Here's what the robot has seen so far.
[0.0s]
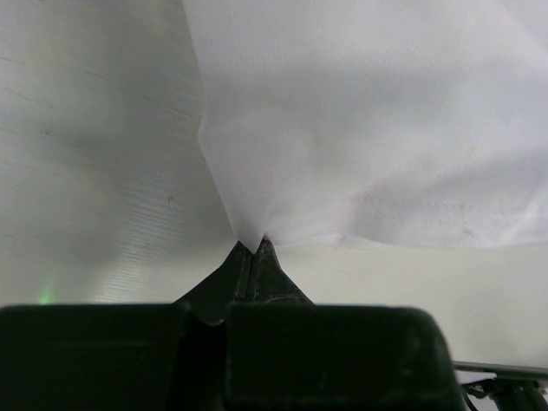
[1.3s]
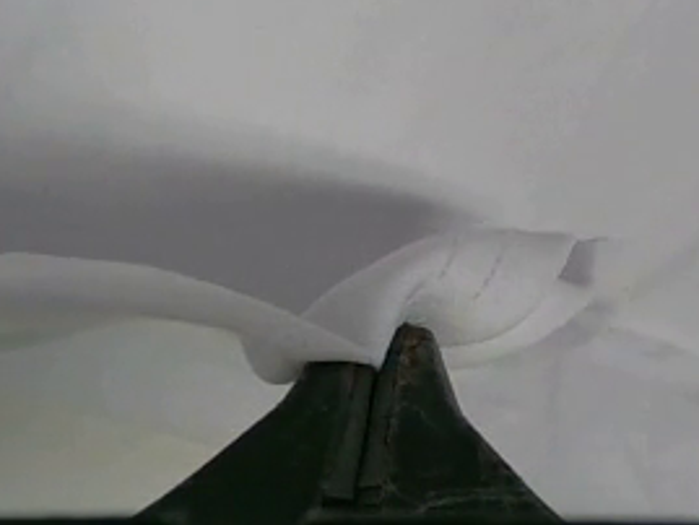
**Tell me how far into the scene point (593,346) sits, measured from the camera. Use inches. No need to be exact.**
14 in

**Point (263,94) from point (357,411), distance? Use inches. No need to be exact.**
7 in

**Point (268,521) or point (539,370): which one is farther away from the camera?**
Point (539,370)

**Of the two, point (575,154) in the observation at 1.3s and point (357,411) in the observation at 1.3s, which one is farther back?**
Point (575,154) in the observation at 1.3s

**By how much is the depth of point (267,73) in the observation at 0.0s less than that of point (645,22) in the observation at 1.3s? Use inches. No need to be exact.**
9 in

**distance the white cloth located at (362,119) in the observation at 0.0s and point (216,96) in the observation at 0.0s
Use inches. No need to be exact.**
2 in

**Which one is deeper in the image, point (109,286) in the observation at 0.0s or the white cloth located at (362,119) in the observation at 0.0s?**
Point (109,286) in the observation at 0.0s

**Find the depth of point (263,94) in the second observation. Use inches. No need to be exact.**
11 in

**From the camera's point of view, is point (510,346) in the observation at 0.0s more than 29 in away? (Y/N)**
N

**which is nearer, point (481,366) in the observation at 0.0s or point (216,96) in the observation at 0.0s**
Point (216,96) in the observation at 0.0s

